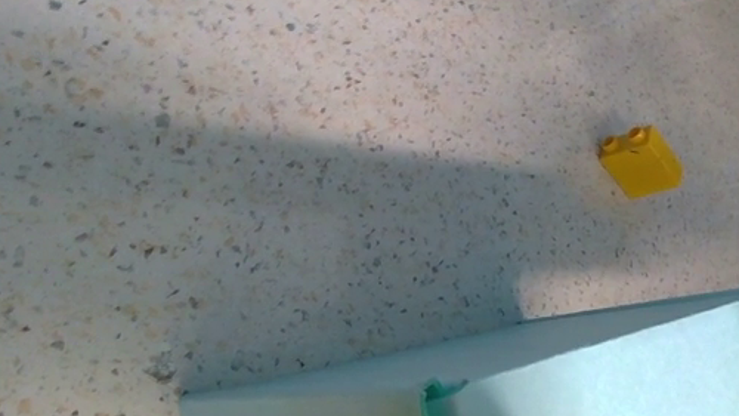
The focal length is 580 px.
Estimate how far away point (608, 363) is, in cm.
11.8
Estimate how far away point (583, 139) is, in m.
0.33
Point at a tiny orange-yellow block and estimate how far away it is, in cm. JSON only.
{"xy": [639, 160], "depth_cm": 32.4}
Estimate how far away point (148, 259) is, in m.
0.16
